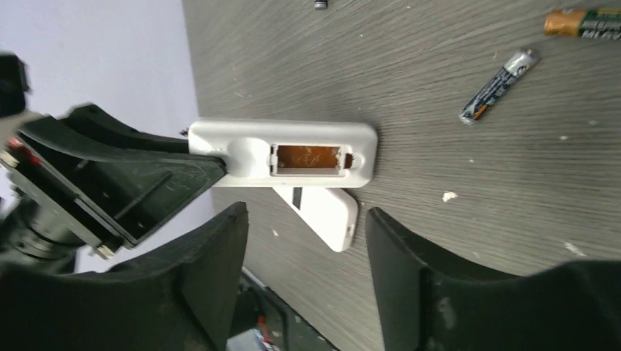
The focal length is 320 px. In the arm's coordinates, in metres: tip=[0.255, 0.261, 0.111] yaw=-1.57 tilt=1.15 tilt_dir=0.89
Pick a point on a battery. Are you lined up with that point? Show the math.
Battery: at (524, 58)
Spot straight below the gripper: (442, 182)
Gap right in the image ≈ 0.040 m
Gap up in the image ≈ 0.070 m
Image right, in the arm's axes = (cos(yaw), sin(yaw)) = (cos(-1.57), sin(-1.57)) = (0.001, -1.000)
Image up, in the arm's axes = (-sin(yaw), cos(yaw)) = (1.000, 0.001)
Move = gap right * image right + gap up * image up = 0.040 * (0.001, -1.000) + 0.070 * (1.000, 0.001) = (0.070, -0.040) m
New position = tip + move = (0.255, 0.261) + (0.070, -0.040) = (0.325, 0.221) m
Distance to move = sqrt(0.070^2 + (-0.040)^2) = 0.081 m
Lined up (within 0.02 m)? 0.081 >= 0.02, so no
